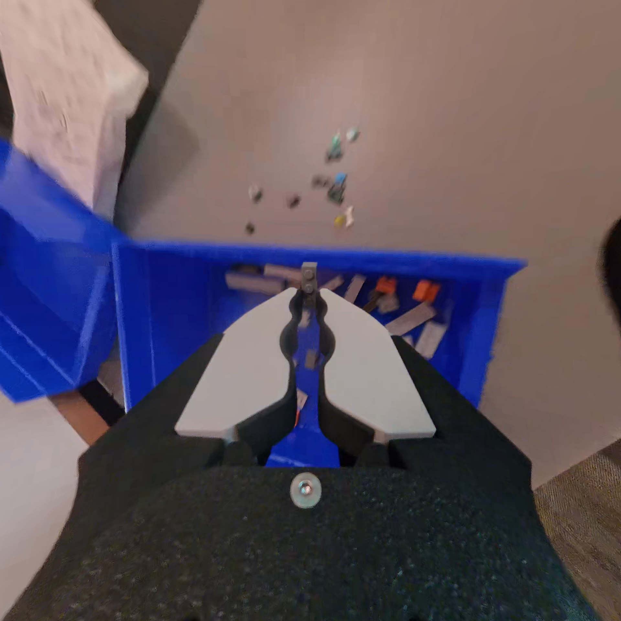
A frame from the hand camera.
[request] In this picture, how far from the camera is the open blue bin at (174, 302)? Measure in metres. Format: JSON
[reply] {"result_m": 0.267}
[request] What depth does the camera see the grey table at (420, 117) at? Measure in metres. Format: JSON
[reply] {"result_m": 0.226}
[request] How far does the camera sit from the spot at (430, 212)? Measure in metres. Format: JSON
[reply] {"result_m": 0.236}
